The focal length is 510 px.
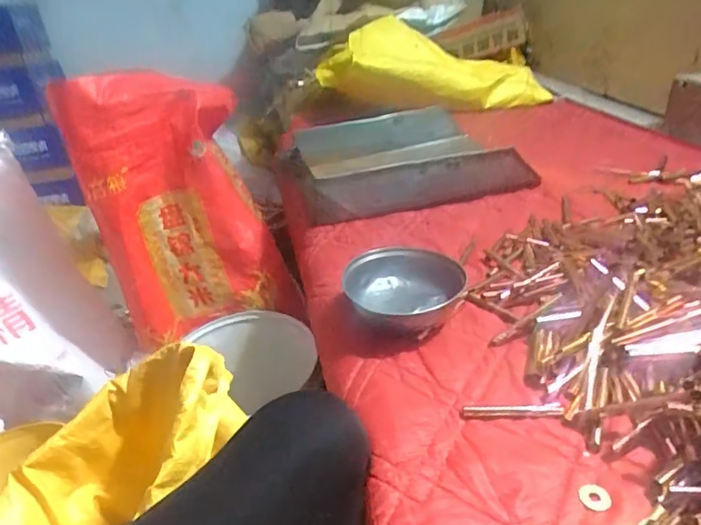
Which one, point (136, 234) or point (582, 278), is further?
point (136, 234)

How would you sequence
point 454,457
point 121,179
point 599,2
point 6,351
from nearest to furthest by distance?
point 454,457 < point 121,179 < point 6,351 < point 599,2

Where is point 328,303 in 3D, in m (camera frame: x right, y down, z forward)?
(-0.029, 0.055, 0.671)

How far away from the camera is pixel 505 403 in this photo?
0.491m

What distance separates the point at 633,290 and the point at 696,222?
24.9cm

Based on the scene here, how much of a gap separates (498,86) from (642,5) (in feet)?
1.127

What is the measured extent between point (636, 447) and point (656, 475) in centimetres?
2.9

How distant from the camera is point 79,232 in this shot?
2.095 metres

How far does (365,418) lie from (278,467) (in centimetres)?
10.1

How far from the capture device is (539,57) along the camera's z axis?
1.524 m

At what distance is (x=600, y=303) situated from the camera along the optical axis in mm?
539

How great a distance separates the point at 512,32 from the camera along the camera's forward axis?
1507 millimetres

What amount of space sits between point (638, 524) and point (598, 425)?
3.48 inches

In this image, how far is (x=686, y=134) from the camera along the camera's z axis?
3.434 feet

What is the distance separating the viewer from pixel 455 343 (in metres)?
0.561

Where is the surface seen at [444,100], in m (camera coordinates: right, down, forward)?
(0.238, -0.412, 1.306)

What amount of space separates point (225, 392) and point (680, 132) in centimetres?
102.0

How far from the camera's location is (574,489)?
411 mm

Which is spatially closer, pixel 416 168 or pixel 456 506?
pixel 456 506

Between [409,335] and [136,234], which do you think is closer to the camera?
[409,335]

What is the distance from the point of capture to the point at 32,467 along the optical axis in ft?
1.980

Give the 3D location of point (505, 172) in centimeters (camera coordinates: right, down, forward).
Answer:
(25.1, -14.7, 84.4)

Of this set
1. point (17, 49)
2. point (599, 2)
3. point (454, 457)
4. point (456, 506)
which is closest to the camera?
point (456, 506)
